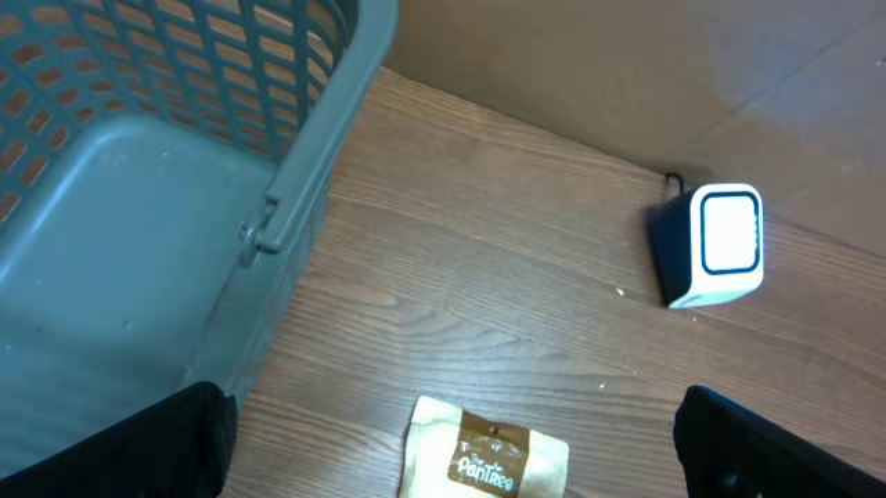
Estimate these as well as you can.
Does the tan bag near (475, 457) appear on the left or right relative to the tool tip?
right

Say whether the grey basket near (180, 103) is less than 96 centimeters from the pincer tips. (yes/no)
yes

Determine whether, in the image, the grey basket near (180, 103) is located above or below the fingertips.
above

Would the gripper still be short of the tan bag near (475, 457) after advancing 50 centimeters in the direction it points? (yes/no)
no

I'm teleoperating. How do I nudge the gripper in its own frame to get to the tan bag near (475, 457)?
right: 2.8 centimeters, down: 28.1 centimeters, forward: 21.6 centimeters

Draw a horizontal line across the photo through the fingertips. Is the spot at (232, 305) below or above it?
above

